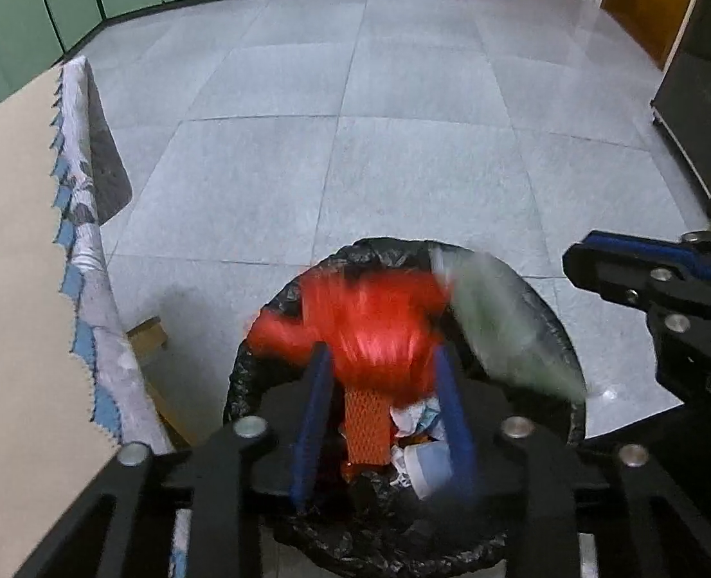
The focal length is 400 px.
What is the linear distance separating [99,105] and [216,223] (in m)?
0.45

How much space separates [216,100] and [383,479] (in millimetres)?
1162

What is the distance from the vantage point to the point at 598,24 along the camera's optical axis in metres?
1.52

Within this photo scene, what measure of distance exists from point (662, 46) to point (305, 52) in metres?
2.01

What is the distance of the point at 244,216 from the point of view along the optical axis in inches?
33.66

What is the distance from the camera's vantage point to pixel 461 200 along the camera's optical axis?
85.6 centimetres

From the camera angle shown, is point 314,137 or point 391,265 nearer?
point 391,265

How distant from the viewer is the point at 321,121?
3.322 ft

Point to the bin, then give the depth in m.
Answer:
(569, 416), 0.328 m

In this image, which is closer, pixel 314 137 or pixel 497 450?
pixel 497 450

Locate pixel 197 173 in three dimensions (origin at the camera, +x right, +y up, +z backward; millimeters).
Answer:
(-414, 289, -933)

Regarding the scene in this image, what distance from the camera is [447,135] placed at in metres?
0.97

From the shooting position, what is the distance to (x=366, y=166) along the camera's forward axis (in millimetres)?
916

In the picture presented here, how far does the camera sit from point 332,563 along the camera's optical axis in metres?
0.28

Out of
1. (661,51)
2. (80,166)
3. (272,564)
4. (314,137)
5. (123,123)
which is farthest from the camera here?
(661,51)

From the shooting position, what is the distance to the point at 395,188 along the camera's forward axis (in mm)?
880

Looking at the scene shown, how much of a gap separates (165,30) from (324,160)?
144.1cm

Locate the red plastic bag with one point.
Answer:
[376, 332]

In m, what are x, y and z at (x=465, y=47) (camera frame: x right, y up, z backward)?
(0.405, 0.907, -1.245)
